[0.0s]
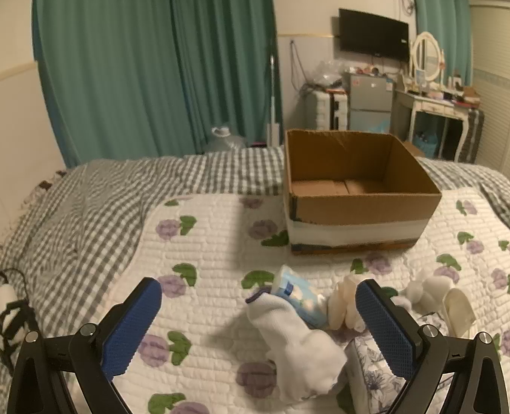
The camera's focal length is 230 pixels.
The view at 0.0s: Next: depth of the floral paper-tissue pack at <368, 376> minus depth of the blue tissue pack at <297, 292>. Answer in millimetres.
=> -88
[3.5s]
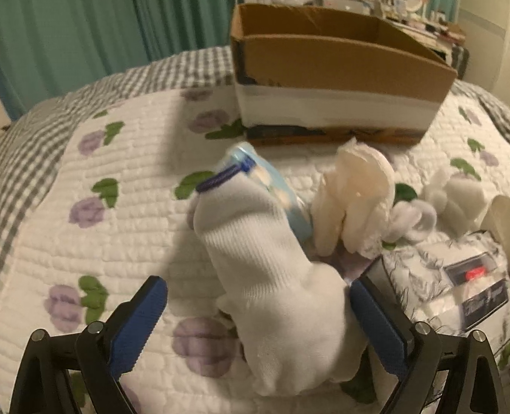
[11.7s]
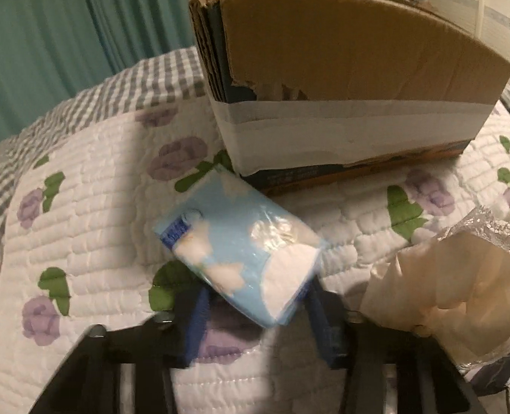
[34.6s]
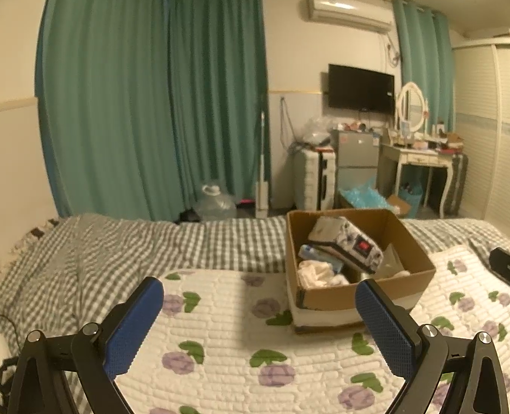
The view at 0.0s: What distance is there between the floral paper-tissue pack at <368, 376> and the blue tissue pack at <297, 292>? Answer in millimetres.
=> 118
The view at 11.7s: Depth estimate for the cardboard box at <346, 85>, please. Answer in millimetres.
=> 75
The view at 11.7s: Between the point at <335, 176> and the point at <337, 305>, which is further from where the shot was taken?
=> point at <335, 176>
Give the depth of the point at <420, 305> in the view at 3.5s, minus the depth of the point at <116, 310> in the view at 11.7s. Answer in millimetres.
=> -29
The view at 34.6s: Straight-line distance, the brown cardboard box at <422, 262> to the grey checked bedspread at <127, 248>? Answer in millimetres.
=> 619
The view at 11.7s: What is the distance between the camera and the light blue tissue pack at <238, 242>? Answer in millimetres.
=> 101
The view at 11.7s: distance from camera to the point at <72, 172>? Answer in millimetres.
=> 161
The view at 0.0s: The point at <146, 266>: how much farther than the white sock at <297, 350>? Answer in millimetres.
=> 153
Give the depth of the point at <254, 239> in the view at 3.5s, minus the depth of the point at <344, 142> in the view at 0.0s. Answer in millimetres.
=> -300
